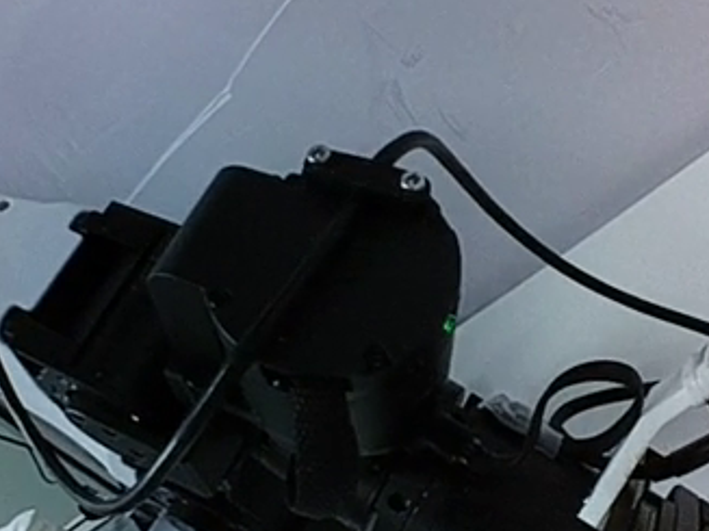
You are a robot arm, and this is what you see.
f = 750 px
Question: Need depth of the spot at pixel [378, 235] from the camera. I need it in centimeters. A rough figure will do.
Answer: approximately 16 cm

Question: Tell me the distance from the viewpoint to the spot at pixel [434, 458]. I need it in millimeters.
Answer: approximately 203 mm

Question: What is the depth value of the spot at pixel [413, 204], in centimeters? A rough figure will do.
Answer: approximately 17 cm

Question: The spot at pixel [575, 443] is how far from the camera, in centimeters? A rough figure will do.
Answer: approximately 21 cm

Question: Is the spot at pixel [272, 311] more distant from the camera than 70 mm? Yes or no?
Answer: yes

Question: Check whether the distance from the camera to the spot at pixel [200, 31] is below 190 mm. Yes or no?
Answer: no

